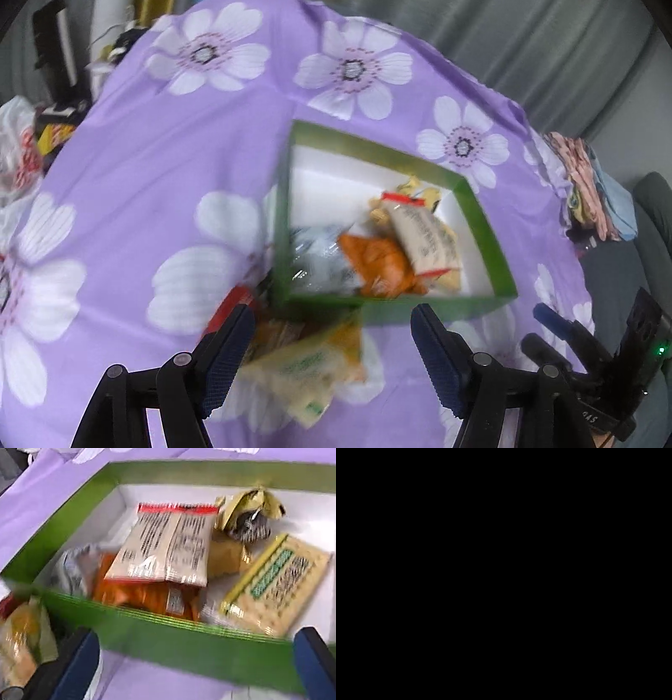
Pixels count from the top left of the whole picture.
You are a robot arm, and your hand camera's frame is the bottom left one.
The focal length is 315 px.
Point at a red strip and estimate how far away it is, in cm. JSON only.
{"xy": [178, 509], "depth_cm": 25.9}
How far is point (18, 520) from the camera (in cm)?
42.5
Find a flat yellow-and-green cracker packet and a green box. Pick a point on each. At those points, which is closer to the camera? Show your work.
Flat yellow-and-green cracker packet: pixel (275, 584), depth: about 24.2 cm
Green box: pixel (198, 651), depth: about 18.2 cm
Comparison: 18.2 < 24.2
Closer to the camera: green box
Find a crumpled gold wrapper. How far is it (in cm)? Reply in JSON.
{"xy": [250, 512], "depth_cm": 27.2}
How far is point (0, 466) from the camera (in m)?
1.695
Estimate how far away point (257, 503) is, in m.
0.269
